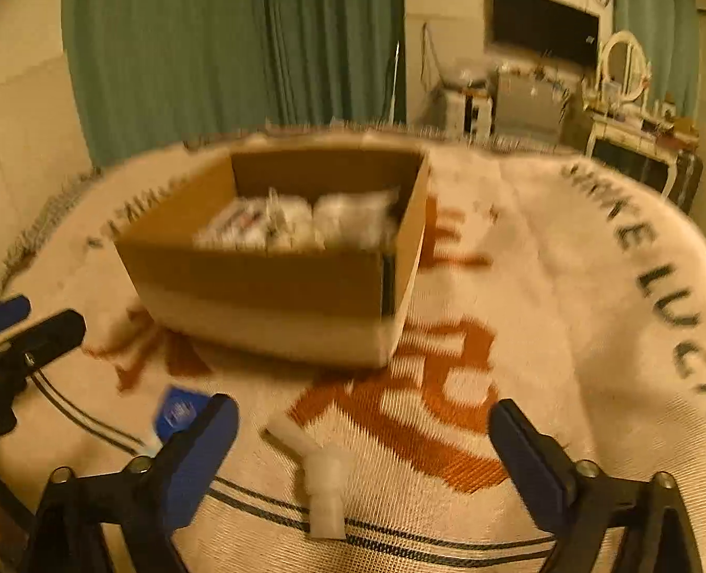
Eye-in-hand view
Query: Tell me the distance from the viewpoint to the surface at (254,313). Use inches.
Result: 8 inches.
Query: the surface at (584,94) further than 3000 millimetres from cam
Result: No.
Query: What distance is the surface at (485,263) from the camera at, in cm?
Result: 30 centimetres.
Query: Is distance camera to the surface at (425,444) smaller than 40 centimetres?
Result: Yes.
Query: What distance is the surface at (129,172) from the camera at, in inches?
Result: 20 inches.
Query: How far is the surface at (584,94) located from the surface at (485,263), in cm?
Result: 202 centimetres.
